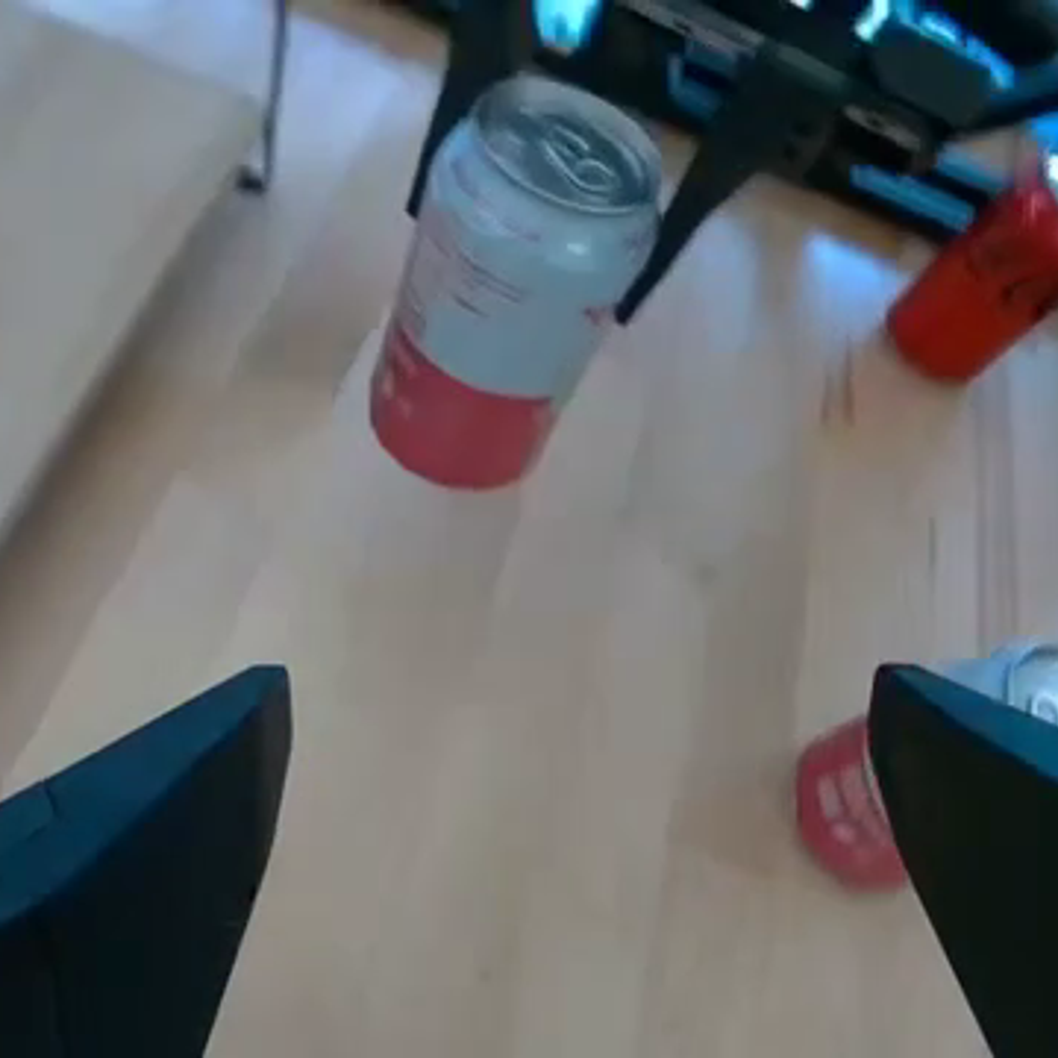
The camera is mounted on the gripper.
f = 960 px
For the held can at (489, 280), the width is 2.5in.
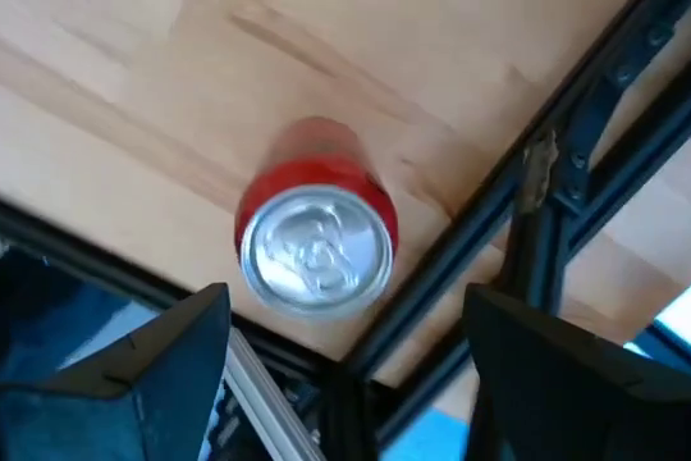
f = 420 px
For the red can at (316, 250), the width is 2.5in.
